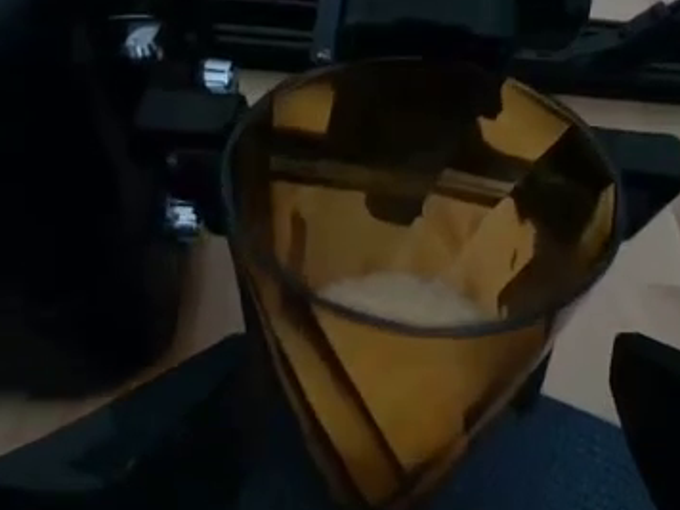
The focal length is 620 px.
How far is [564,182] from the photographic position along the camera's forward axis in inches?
6.81

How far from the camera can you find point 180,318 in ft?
0.99

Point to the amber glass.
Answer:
(421, 272)

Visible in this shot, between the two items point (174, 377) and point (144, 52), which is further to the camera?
point (144, 52)

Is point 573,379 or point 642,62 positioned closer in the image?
point 573,379

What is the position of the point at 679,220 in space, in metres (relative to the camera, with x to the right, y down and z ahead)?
(0.201, -0.020, 0.349)

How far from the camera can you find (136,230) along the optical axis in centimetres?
25.2

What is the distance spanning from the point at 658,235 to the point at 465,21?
24.4cm

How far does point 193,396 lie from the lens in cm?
7.9

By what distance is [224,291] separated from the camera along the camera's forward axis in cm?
31.2

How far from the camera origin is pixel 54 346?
254mm

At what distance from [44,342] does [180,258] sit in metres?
0.08

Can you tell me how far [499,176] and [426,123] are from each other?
0.092ft

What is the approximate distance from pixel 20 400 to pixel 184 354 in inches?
2.73

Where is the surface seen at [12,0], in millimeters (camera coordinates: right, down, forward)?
(-88, -69, 175)

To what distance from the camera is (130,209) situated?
24.6 cm

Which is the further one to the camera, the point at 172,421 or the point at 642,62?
the point at 642,62

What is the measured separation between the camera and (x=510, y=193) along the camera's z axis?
0.19 metres
